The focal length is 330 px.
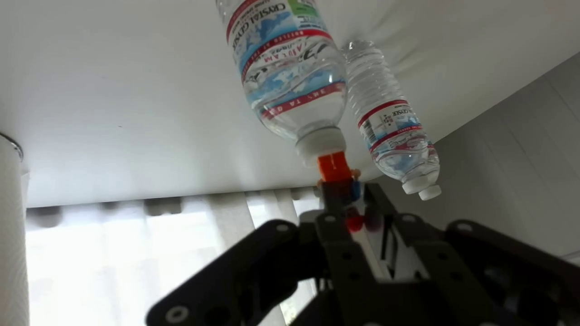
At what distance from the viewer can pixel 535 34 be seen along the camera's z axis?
1.709 feet

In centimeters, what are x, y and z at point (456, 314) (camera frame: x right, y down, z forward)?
(3.7, 3.4, 7.5)

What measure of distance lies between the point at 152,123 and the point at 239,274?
394mm

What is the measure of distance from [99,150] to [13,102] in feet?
0.423

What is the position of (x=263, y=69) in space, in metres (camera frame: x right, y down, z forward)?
(-0.017, -0.056, 0.191)

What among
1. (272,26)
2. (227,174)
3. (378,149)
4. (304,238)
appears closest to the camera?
(304,238)

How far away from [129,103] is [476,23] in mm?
458

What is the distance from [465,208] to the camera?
1070mm

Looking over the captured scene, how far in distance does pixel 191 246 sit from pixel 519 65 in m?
0.708

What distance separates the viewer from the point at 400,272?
4.61 inches

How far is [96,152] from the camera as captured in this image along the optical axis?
0.460 m

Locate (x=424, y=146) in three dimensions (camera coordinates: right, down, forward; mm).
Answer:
(144, -21, 362)

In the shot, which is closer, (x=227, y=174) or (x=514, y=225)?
(x=227, y=174)

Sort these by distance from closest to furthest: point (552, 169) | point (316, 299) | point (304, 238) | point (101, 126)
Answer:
point (316, 299), point (304, 238), point (101, 126), point (552, 169)

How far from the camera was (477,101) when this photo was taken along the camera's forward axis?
2.282 ft

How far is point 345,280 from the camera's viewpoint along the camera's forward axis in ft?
0.280

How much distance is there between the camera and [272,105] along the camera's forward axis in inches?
7.56

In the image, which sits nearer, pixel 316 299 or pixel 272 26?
pixel 316 299

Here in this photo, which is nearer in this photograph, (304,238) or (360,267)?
(360,267)

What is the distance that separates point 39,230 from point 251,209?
0.395 m

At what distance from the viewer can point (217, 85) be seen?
1.347 feet

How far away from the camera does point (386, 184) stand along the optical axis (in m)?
1.053

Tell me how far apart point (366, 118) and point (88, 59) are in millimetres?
292
